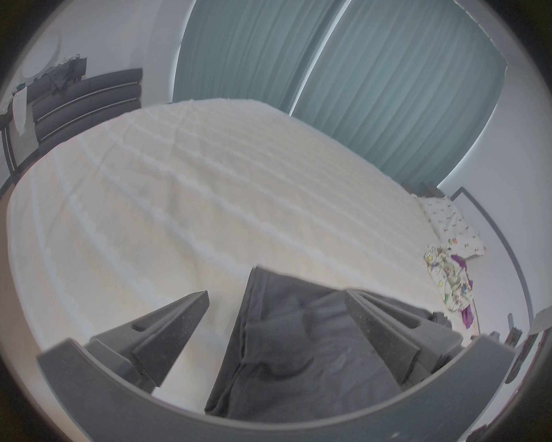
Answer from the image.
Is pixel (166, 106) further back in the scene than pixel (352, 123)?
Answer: no
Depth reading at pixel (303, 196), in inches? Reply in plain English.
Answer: Seen from the camera, pixel (303, 196) lies at a depth of 12.3 inches.
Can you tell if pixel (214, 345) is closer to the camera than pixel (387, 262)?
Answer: yes
